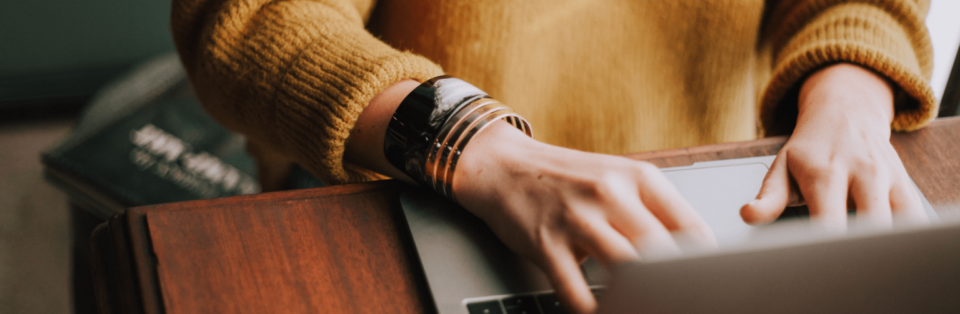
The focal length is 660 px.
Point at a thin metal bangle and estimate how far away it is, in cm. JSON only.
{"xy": [447, 137], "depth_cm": 38.6}
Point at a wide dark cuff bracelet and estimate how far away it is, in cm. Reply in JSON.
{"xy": [440, 128], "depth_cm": 38.7}
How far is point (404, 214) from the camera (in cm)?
37.4
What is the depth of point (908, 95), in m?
0.481
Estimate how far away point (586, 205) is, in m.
0.352
